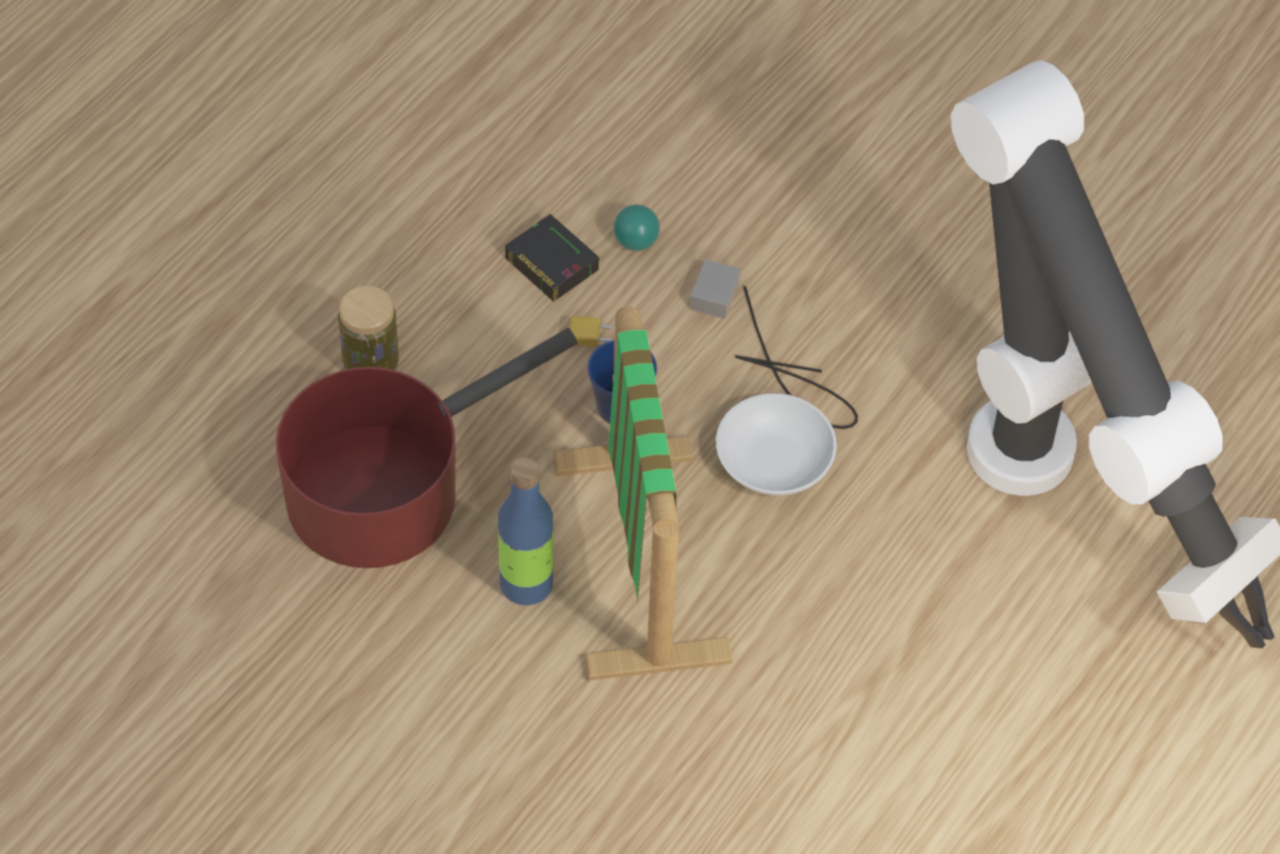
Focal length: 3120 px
sensor-to-charger at (588,330) distance (cm):
368
the bottle at (525,538) observed depth (cm):
338
the bowl at (776,444) to the box at (552,257) dist (cm):
36
the spot at (39,842) depth value (cm):
331
the spot at (383,555) distance from viewpoint (cm):
350
point-to-point distance the charger at (588,330)–the bottle at (525,538) (cm):
39
